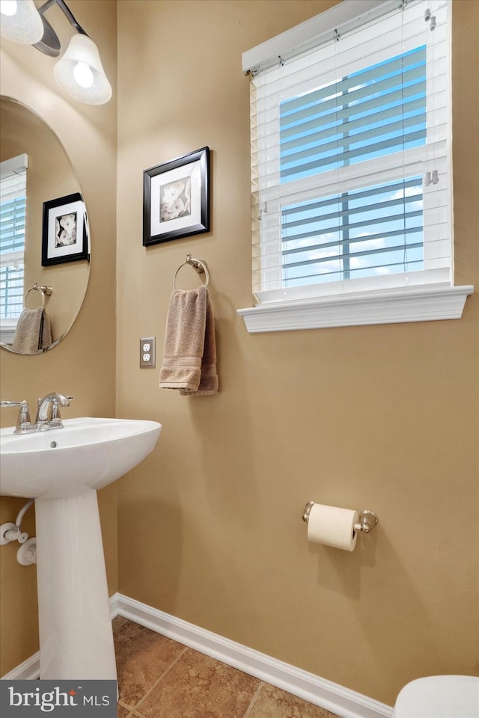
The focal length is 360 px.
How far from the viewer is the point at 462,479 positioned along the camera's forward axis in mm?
972

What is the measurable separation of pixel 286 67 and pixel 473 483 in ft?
4.71

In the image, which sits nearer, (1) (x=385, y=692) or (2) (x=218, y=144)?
(1) (x=385, y=692)

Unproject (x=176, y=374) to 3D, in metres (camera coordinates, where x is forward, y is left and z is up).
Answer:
(1.25, 0.22, -0.05)

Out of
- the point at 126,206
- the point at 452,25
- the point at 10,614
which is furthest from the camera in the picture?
the point at 126,206

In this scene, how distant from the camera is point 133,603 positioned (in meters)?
1.57

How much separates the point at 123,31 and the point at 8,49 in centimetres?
62

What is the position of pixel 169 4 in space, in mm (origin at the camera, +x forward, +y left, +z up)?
(1489, 287, 1455)

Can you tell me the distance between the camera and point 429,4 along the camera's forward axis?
1.02m

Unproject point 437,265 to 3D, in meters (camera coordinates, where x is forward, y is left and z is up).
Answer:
(1.03, -0.56, 0.26)

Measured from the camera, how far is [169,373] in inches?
50.1

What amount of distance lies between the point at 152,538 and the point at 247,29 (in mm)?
1999

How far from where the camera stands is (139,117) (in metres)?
1.57

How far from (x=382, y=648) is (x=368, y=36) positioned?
185 cm

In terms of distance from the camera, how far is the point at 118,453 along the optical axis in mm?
988

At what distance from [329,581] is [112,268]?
1.48 m

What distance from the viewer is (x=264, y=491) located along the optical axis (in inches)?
49.8

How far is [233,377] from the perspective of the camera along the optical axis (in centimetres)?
133

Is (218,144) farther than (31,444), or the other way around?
(218,144)

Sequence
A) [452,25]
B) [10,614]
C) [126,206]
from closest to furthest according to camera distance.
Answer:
1. [452,25]
2. [10,614]
3. [126,206]

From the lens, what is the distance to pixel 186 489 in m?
1.44

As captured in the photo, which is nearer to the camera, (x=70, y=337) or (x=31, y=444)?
(x=31, y=444)

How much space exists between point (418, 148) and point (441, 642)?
4.51 feet
